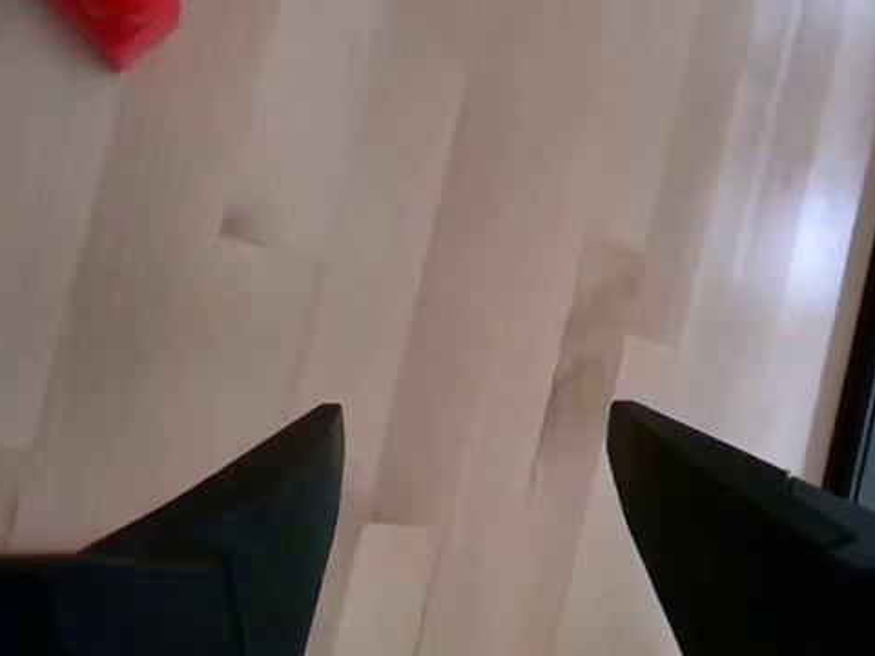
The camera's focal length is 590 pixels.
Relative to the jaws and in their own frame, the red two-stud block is 11.6 cm left, 7.7 cm up and 13.3 cm forward.
